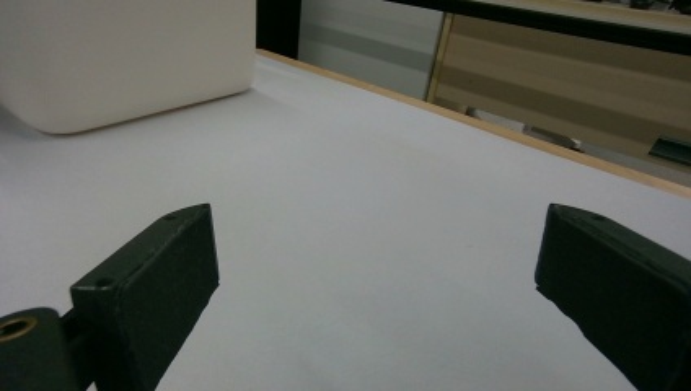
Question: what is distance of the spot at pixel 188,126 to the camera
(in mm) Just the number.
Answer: 354

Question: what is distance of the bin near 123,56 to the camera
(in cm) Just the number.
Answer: 31.0

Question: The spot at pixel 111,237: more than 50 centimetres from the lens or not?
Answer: No.

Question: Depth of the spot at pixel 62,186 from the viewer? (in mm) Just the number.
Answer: 250

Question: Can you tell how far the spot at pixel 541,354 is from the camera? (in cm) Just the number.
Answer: 17.8

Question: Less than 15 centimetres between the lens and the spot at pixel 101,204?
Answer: No.

